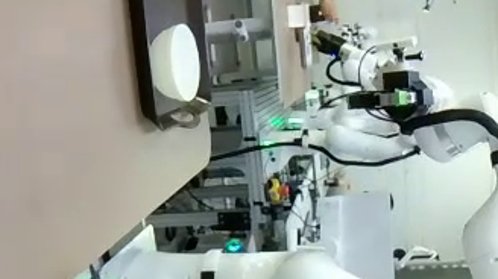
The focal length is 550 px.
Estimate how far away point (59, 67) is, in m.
0.567
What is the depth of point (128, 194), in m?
0.739
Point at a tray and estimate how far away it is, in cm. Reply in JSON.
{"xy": [154, 9], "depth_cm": 77.6}
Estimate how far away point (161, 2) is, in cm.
80.9
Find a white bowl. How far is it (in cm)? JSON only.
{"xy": [173, 52], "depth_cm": 76.8}
